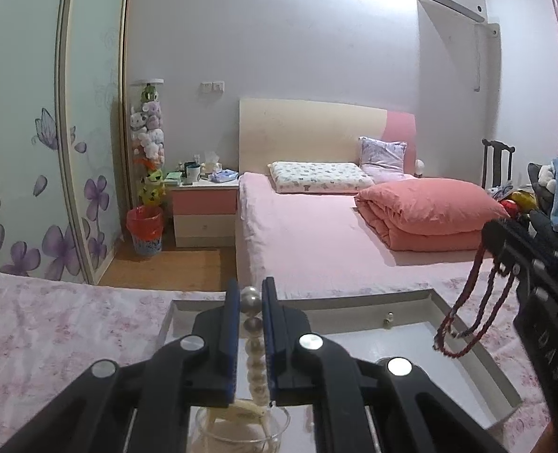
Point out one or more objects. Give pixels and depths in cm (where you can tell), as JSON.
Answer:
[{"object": "white tray", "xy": [364, 345], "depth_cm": 29.6}, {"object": "pearl necklace", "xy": [256, 363]}, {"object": "pink floral cloth", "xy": [16, 352]}, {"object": "dark red bead necklace", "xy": [473, 314]}, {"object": "small glass bowl", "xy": [240, 432]}]

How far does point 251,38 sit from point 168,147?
104.6 cm

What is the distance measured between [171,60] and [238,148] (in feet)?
2.809

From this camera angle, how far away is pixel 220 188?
1.825 m

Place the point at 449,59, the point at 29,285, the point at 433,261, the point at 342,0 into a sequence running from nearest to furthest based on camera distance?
the point at 29,285 < the point at 433,261 < the point at 342,0 < the point at 449,59

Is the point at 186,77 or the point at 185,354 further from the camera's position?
the point at 186,77

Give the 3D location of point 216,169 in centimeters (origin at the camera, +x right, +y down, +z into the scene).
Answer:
(-44.1, -40.7, 198.9)

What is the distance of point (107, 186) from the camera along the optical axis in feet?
5.476

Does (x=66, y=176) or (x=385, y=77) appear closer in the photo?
(x=66, y=176)

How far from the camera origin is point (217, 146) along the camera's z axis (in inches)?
81.63

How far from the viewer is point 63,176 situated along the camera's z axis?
1.140 m

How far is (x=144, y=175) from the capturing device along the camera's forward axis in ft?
6.288

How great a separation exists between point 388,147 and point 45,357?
2.338 m

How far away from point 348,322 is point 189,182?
1.720 meters

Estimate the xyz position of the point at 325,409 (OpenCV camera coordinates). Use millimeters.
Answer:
(11, 41, 55)

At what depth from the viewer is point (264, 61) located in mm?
1889

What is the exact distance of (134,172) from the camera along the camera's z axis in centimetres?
191.5

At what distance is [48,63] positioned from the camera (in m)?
0.842
